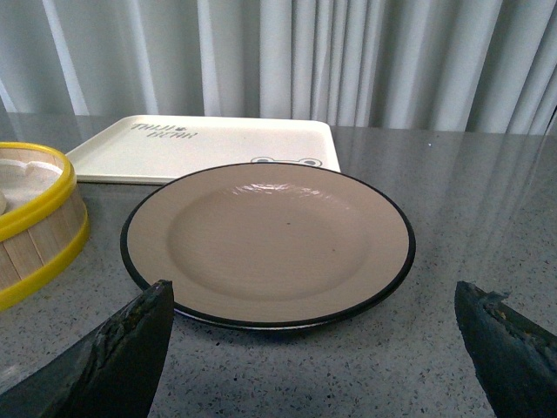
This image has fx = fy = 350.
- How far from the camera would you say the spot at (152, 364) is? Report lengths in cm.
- around 9 cm
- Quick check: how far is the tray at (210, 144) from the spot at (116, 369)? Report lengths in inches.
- around 21 in
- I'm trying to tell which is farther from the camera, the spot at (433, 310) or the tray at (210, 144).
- the tray at (210, 144)
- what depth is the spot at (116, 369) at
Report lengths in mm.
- around 71 mm
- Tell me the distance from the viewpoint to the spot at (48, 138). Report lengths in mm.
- around 598 mm
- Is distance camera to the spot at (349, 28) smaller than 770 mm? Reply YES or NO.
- YES
